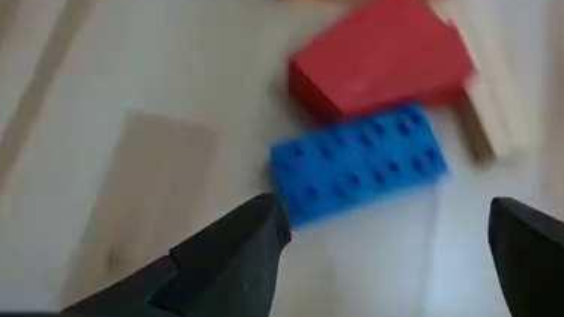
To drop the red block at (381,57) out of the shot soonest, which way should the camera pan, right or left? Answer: left
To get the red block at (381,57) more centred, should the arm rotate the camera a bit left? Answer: no
